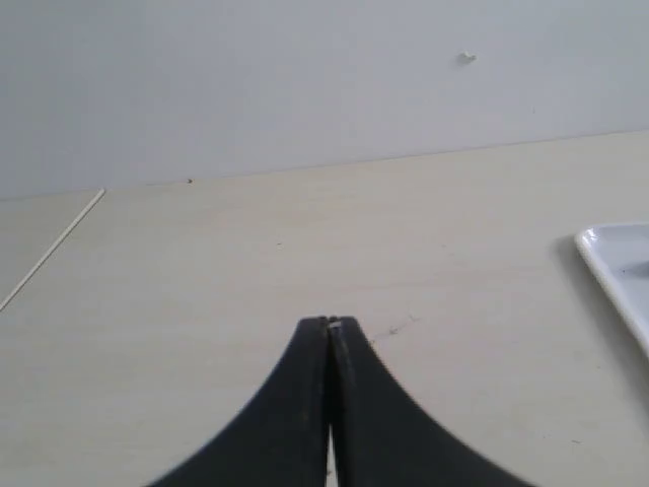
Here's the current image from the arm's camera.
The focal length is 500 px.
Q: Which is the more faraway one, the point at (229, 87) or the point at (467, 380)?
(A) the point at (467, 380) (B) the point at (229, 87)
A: (B)
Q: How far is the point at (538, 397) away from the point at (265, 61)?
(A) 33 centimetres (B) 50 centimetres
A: (B)
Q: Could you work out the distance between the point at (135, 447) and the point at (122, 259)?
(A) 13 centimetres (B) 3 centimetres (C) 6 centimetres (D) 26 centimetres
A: (D)
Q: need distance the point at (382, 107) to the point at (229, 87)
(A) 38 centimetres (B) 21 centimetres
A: (B)
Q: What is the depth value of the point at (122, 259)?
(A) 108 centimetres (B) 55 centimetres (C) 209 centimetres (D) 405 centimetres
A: (B)
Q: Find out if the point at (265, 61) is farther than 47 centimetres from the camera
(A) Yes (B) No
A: (A)
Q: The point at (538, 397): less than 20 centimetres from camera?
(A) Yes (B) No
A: (B)
